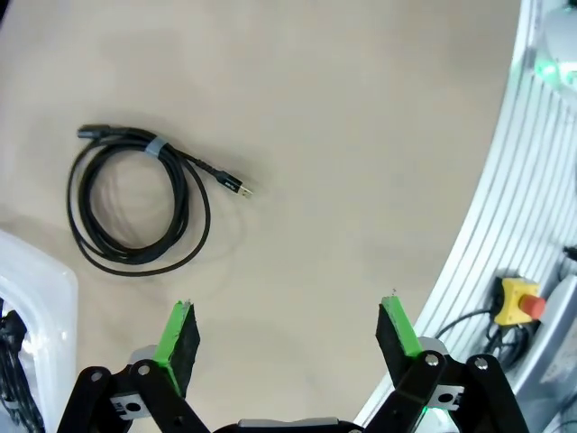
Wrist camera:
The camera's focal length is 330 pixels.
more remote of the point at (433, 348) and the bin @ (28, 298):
the bin @ (28, 298)
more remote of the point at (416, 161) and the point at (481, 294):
the point at (481, 294)
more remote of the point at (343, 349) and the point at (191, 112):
the point at (343, 349)
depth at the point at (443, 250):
32.8 cm
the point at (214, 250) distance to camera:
31.0 cm
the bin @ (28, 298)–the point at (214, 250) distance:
18.3 cm
